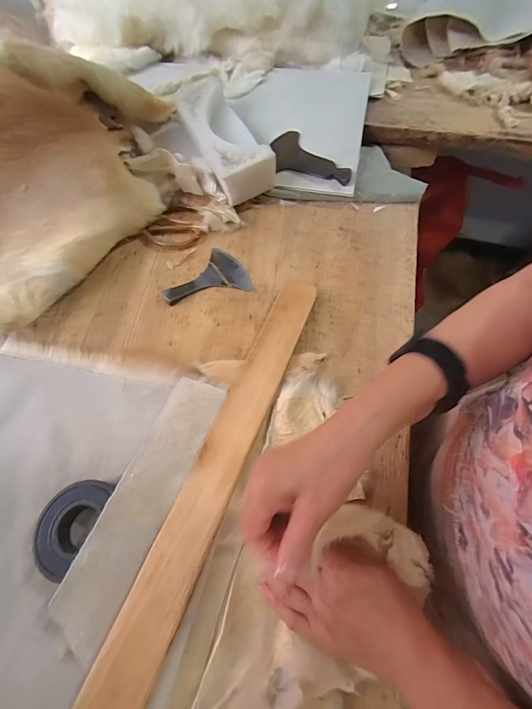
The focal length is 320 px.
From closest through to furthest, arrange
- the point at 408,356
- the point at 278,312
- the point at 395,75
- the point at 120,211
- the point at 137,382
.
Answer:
the point at 408,356 → the point at 137,382 → the point at 278,312 → the point at 120,211 → the point at 395,75

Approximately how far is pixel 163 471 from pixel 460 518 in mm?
288

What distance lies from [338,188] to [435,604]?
603mm

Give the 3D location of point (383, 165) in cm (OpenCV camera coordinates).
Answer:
(21.7, -34.8, 58.2)

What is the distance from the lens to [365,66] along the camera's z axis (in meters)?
0.639

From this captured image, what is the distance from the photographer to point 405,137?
580 mm

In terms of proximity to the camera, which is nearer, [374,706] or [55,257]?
[374,706]

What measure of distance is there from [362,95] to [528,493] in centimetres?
74.0

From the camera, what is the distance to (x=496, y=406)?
0.827 ft

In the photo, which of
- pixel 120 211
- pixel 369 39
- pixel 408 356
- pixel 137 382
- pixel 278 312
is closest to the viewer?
pixel 408 356

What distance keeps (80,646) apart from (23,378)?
294 mm

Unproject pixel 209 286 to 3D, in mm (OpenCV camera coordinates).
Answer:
(-85, -102, 476)

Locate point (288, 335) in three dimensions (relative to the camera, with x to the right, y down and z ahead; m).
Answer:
(0.029, -0.025, 0.413)

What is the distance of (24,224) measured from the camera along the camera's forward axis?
450 millimetres

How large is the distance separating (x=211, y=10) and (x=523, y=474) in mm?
866

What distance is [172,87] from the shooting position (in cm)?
61.2

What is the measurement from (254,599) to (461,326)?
0.310m

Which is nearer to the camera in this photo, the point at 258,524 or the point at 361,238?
the point at 258,524

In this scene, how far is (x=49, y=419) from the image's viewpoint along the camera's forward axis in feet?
1.238

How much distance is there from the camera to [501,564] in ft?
0.720

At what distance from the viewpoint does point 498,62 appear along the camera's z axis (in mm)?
620

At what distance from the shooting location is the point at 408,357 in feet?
0.847

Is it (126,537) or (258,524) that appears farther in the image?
(126,537)
